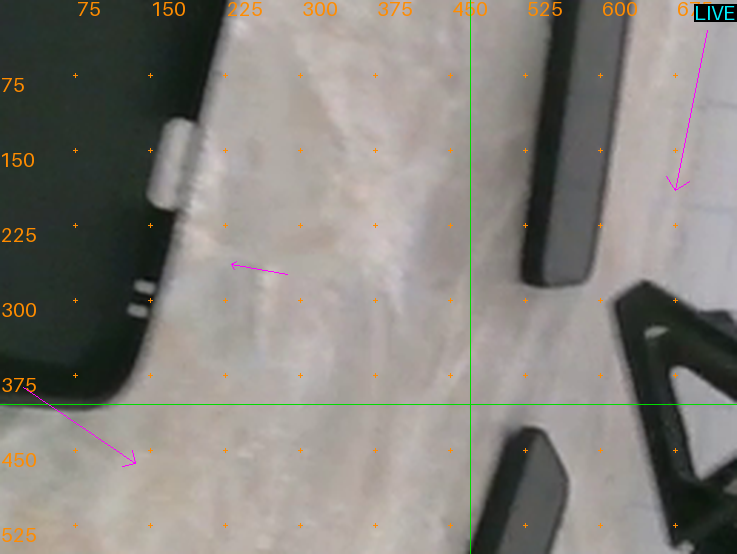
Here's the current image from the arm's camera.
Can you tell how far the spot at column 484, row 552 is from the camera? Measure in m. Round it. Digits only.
0.44

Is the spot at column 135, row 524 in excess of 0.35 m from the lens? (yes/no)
no

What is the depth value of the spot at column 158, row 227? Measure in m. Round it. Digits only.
0.24

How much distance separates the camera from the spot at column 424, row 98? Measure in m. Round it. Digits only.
0.35

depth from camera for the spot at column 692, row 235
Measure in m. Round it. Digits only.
0.80

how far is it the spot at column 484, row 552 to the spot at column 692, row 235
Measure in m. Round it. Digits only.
0.42

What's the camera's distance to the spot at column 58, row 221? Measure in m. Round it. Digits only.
0.21

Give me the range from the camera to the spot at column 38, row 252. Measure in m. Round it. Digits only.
0.20

